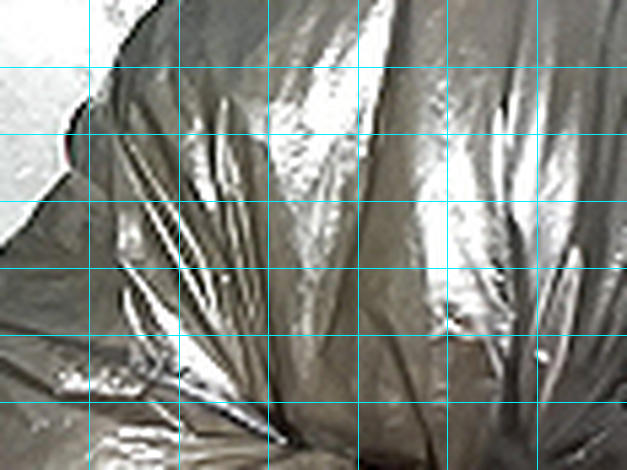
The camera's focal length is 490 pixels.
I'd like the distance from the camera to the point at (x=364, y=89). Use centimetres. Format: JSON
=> {"value_cm": 13.1}
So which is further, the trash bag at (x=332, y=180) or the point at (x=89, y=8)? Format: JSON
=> {"value": "point at (x=89, y=8)"}
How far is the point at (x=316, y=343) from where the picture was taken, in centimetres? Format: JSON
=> {"value_cm": 13.1}
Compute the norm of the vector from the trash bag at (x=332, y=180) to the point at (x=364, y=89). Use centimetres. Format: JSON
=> {"value_cm": 2.6}
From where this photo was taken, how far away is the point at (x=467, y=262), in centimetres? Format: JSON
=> {"value_cm": 12.2}
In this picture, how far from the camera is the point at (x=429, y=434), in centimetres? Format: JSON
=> {"value_cm": 12.6}
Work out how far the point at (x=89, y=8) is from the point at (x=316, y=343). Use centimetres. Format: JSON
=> {"value_cm": 74.0}
